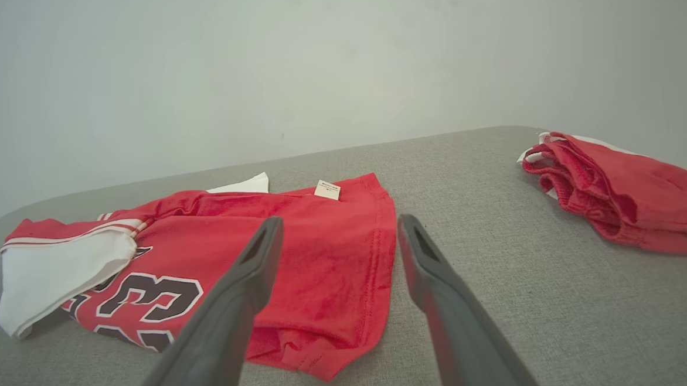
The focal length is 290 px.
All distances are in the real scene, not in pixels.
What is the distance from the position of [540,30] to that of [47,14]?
0.985m

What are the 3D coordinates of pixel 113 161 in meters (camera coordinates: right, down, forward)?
(-0.568, -0.077, 0.715)

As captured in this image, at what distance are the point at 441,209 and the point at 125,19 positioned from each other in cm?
70.3

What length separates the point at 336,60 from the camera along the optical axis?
1.986ft

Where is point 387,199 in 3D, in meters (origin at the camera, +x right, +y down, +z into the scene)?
(0.045, 0.006, 0.288)

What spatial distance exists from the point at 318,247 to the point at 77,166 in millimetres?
829

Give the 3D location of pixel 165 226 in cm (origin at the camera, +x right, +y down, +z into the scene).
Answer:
(-16.7, 3.1, 27.0)

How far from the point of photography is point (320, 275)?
212mm

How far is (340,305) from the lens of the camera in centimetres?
19.7

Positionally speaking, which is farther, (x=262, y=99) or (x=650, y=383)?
(x=262, y=99)

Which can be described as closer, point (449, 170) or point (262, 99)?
point (449, 170)

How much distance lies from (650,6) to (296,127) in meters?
0.756

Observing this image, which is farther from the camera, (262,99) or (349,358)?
(262,99)

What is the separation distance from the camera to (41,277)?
0.248 meters

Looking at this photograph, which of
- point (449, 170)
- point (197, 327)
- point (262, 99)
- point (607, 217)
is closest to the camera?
point (197, 327)

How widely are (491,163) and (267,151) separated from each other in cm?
50.3

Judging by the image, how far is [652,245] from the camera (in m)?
0.201

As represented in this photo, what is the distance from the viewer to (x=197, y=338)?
0.060m

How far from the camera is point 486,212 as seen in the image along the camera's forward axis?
27.4cm

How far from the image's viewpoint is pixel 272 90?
635 mm

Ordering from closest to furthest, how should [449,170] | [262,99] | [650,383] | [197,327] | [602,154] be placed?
[197,327]
[650,383]
[602,154]
[449,170]
[262,99]

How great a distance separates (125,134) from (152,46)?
0.217 metres

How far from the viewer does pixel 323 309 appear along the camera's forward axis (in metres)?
0.194
